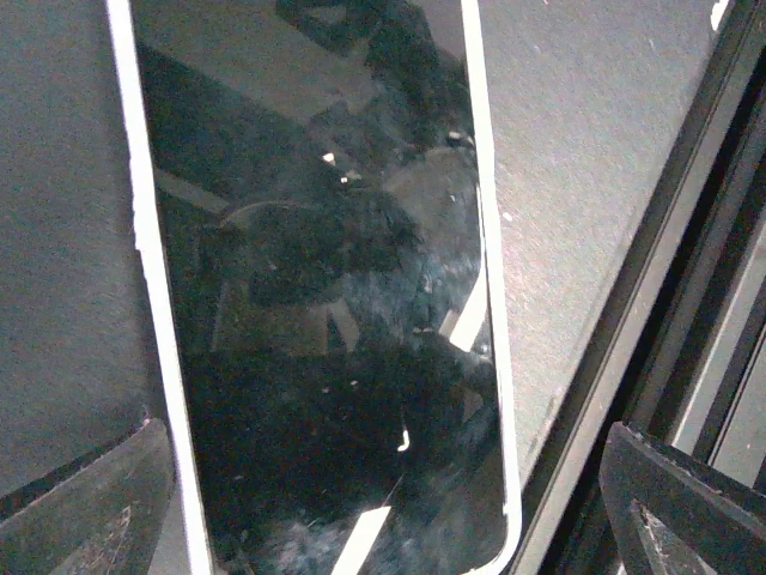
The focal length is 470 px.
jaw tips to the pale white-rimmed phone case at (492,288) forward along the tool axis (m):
0.04
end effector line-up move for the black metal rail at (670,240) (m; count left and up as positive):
-0.08, 0.03
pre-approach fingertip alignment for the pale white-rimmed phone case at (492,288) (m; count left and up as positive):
-0.03, 0.02
